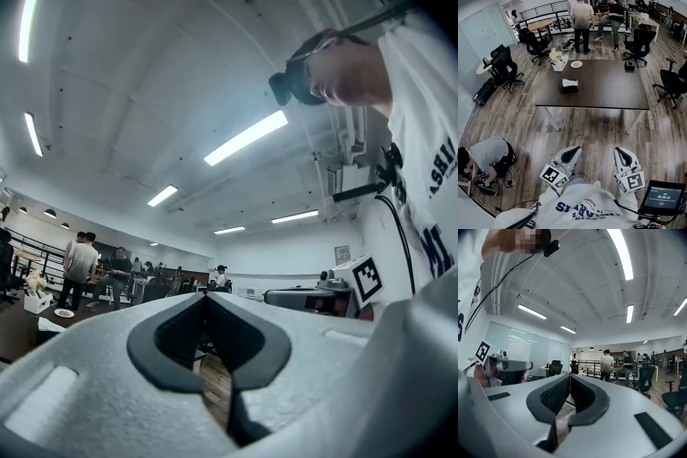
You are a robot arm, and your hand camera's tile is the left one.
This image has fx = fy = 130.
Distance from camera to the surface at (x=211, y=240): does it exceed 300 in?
no
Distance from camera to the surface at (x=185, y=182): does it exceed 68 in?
yes
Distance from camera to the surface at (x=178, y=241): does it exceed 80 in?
yes
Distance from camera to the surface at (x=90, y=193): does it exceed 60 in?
yes
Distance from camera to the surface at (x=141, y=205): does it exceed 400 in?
no
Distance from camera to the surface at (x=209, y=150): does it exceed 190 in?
no
